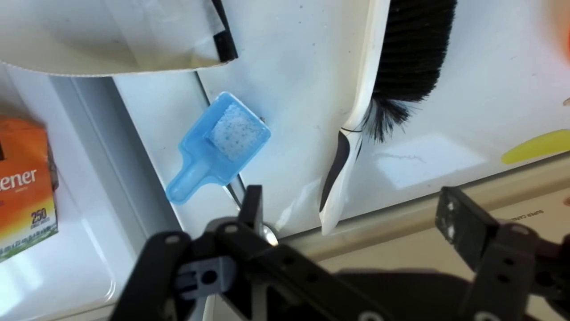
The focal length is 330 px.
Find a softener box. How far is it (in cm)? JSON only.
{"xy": [26, 191], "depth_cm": 33.4}
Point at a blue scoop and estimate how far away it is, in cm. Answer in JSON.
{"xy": [200, 156], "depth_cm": 33.0}
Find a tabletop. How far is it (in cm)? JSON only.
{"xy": [294, 103], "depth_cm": 34.1}
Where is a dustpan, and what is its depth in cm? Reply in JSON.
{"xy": [67, 40], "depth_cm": 32.5}
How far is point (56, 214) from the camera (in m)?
0.377
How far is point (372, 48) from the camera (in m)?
0.310
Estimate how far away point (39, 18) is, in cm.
31.7
